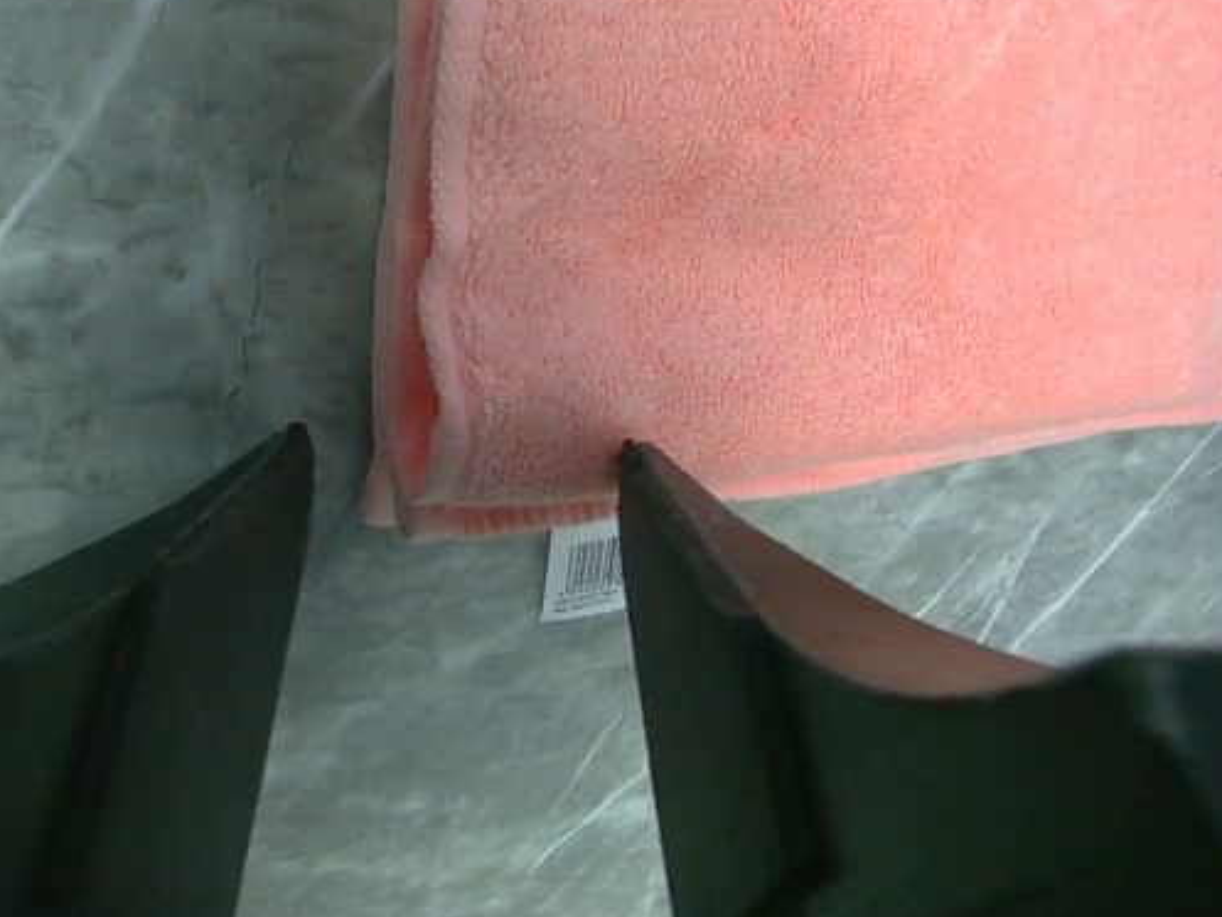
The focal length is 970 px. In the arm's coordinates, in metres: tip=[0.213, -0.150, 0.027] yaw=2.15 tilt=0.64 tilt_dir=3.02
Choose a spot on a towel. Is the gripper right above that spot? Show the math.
Towel: at (839, 151)
Where the gripper would land: (459, 454)
Gap right in the image: about 0.069 m
Gap up in the image: about 0.042 m
Image right, in the arm's axes = (cos(yaw), sin(yaw)) = (cos(2.15), sin(2.15)) = (-0.547, 0.837)
Image up, in the arm's axes = (-sin(yaw), cos(yaw)) = (-0.837, -0.547)
Move = gap right * image right + gap up * image up = 0.069 * (-0.547, 0.837) + 0.042 * (-0.837, -0.547) = (-0.073, 0.035) m
Target = tip + move = (0.213, -0.150) + (-0.073, 0.035) = (0.140, -0.115) m
Length of the move = sqrt((-0.073)^2 + 0.035^2) = 0.081 m
Lined up (within 0.02 m)? 0.081 >= 0.02, so no
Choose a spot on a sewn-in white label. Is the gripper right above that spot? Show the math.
Sewn-in white label: at (583, 583)
Where the gripper would land: (459, 454)
Gap right in the image: about 0.035 m
Gap up in the image: about -0.048 m
Image right, in the arm's axes = (cos(yaw), sin(yaw)) = (cos(2.15), sin(2.15)) = (-0.547, 0.837)
Image up, in the arm's axes = (-sin(yaw), cos(yaw)) = (-0.837, -0.547)
Move = gap right * image right + gap up * image up = 0.035 * (-0.547, 0.837) + (-0.048) * (-0.837, -0.547) = (0.021, 0.056) m
Target = tip + move = (0.213, -0.150) + (0.021, 0.056) = (0.234, -0.094) m
Length of the move = sqrt(0.021^2 + 0.056^2) = 0.060 m
Lined up (within 0.02 m)? 0.060 >= 0.02, so no
